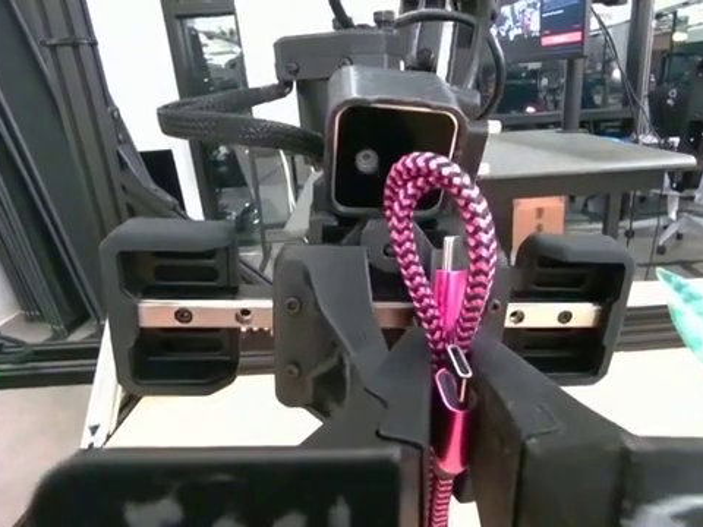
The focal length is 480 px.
What's the z-distance of the spot at [240, 186] from the camera? A rough figure will do. Reply in plain English.
=> The distance between the lens and the spot at [240, 186] is 3.7m.
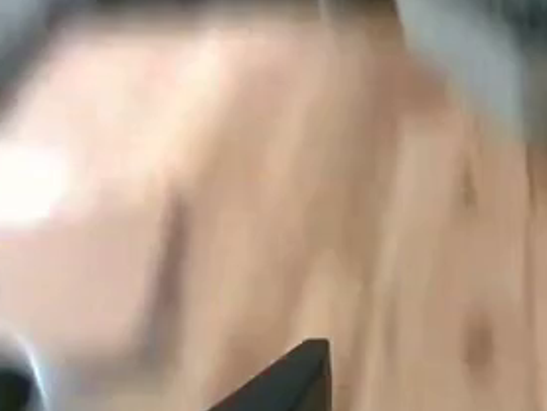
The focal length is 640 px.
What's the z-distance of the spot at [228, 330] from the camera? A rough figure will do. Reply in plain English.
=> The distance between the lens and the spot at [228, 330] is 0.4m.
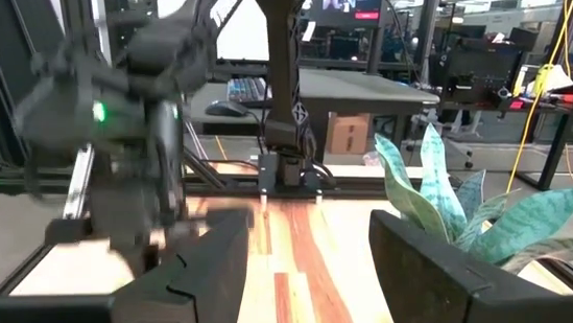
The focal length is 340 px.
What's the z-distance of the spot at [572, 249] from the camera? A rough figure will do. Reply in plain English.
=> The distance between the lens and the spot at [572, 249] is 0.2m.
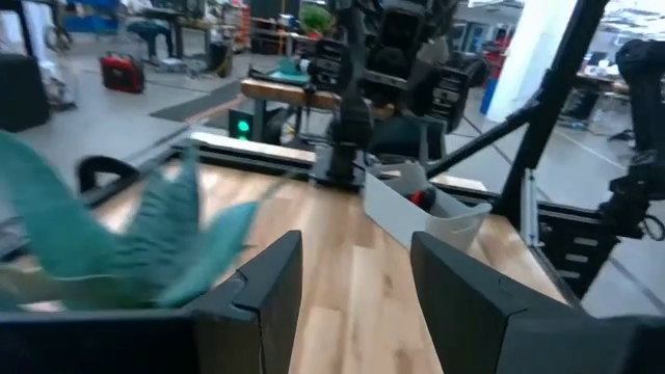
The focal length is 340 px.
What's the z-distance of the spot at [36, 96] from the camera? A rough figure will do. Reply in plain English.
=> The distance between the lens and the spot at [36, 96] is 2.9m.
